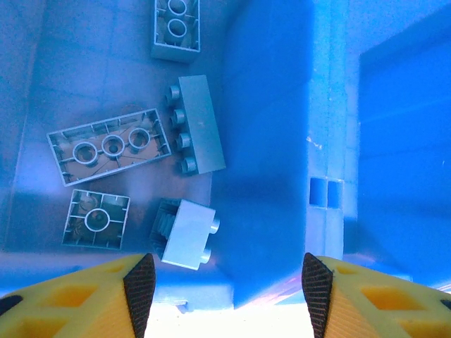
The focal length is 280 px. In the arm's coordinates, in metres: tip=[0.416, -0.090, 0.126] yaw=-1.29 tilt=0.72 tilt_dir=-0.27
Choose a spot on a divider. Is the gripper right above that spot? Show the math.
Divider: pixel (325, 192)
Going straight down, the gripper lands at: (189, 248)
Offset right in the image ≈ 0.043 m
Offset up in the image ≈ 0.027 m
Image right, in the arm's axes = (cos(yaw), sin(yaw)) = (cos(-1.29), sin(-1.29)) = (0.277, -0.961)
Image up, in the arm's axes = (-sin(yaw), cos(yaw)) = (0.961, 0.277)
Move = offset right × image right + offset up × image up = 0.043 × (0.277, -0.961) + 0.027 × (0.961, 0.277) = (0.038, -0.034) m
Goal = tip + move = (0.416, -0.090) + (0.038, -0.034) = (0.454, -0.124) m
Length of the move = √(0.038² + (-0.034)²) = 0.051 m
Lined up (within 0.02 m)? 0.051 ≥ 0.02, so no
